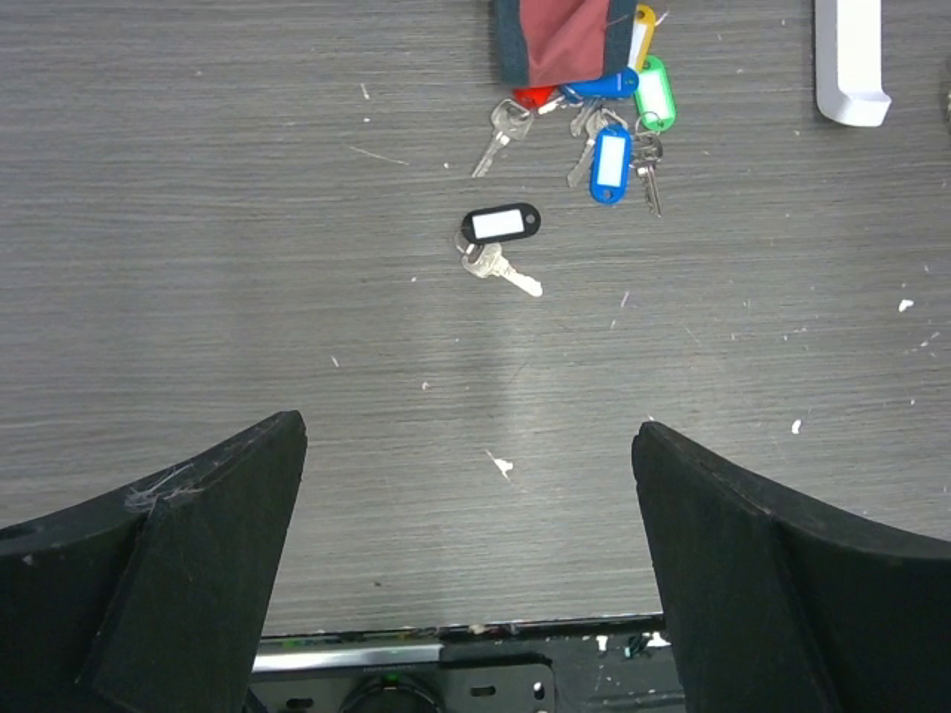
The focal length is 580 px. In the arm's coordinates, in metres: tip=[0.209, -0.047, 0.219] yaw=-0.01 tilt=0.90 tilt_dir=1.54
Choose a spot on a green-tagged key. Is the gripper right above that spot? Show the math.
Green-tagged key: at (656, 97)
Going straight down, the gripper lands at: (459, 391)
Error right in the picture ≈ 0.120 m
Error up in the picture ≈ 0.184 m
Picture right, in the arm's axes = (cos(yaw), sin(yaw)) = (cos(-0.01), sin(-0.01)) = (1.000, -0.010)
Picture up, in the arm's axes = (-sin(yaw), cos(yaw)) = (0.010, 1.000)
Move = error right · picture right + error up · picture up = 0.120 · (1.000, -0.010) + 0.184 · (0.010, 1.000) = (0.122, 0.183) m
Goal = tip + move = (0.209, -0.047) + (0.122, 0.183) = (0.331, 0.136) m
Distance to move = √(0.122² + 0.183²) = 0.220 m
Lined up (within 0.02 m)? 0.220 ≥ 0.02, so no
